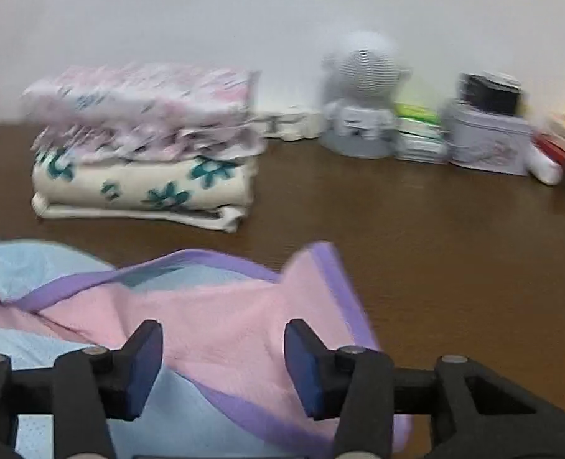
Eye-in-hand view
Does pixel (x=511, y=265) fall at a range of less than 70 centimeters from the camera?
Yes.
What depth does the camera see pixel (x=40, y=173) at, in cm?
Pixel (x=40, y=173) sits about 31.0 centimeters away.
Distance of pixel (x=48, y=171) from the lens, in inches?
12.2 inches or so.
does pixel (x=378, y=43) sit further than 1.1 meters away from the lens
No.
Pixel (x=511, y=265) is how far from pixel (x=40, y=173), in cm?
About 33.9 centimeters, straight-line.
